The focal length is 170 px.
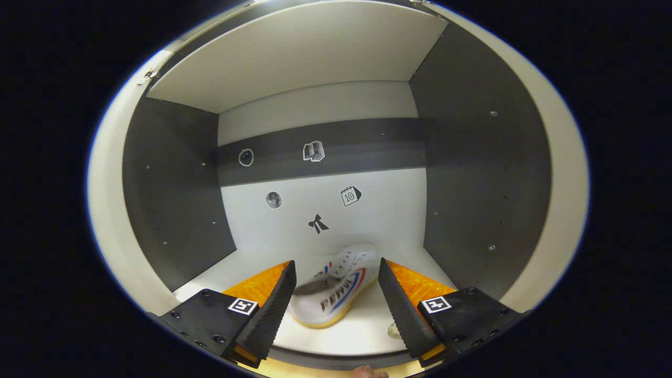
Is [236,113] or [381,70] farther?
[236,113]

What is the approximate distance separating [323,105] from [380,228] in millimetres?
322

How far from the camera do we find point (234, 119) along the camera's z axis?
32.5cm

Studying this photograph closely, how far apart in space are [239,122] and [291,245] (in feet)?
1.202

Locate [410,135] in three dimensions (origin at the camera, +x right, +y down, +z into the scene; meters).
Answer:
(0.152, -0.135, 0.306)

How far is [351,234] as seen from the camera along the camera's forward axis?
0.351 metres

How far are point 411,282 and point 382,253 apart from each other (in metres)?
0.271

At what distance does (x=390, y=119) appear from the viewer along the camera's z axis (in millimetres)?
304

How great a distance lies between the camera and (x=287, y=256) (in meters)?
0.363

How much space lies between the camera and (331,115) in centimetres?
31.2

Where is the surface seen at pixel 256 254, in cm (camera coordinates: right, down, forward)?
(-21.0, 18.2, 37.0)

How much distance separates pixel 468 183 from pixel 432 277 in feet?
0.628

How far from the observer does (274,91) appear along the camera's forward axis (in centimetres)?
29.1

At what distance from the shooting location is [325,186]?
338 millimetres

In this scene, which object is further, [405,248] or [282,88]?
[405,248]

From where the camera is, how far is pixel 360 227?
1.138ft

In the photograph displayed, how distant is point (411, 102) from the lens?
0.955ft

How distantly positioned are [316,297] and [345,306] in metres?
0.048

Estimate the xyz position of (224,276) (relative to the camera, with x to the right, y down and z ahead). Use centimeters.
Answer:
(-24.2, 20.5, 25.1)

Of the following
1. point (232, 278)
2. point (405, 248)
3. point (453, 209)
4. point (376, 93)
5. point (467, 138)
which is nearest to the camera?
point (467, 138)

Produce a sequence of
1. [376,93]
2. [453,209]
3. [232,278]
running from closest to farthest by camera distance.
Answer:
[453,209] < [232,278] < [376,93]

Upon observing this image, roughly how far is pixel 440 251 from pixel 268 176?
1.290 ft
